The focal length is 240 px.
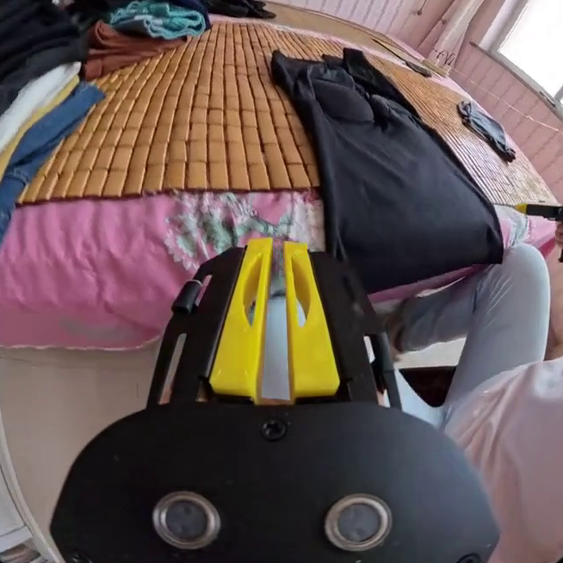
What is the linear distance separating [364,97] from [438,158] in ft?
0.631

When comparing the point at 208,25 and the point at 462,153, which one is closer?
the point at 208,25

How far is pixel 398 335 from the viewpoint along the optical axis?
75.4 centimetres

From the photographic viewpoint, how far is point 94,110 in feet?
0.791

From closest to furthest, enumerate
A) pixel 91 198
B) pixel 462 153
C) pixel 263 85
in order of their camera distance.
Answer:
pixel 91 198, pixel 263 85, pixel 462 153

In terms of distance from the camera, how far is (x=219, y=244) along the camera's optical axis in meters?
0.227

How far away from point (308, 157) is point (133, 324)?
1.018 ft

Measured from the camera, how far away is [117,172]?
21.9 centimetres

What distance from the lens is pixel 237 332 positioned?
0.079 metres

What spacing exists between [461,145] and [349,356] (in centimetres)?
74.2

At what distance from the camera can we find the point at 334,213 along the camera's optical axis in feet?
0.859

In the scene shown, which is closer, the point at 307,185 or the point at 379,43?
the point at 307,185

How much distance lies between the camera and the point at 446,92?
2.428 ft

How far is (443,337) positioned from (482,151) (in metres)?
0.587

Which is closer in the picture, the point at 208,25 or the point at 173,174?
the point at 173,174

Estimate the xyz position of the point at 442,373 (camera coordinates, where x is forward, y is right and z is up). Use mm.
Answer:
(552, 421, -260)

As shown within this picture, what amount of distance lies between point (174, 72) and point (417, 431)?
21.57 inches

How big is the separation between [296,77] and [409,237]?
345 mm

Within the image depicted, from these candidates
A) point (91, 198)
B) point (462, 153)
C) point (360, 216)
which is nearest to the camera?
point (91, 198)

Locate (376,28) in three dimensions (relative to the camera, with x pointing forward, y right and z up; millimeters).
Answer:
(1156, 788, 1978)

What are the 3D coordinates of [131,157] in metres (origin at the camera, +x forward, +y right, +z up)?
(0.232, -0.182, 0.141)

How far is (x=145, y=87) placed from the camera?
0.916ft

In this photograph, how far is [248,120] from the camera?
0.964 ft
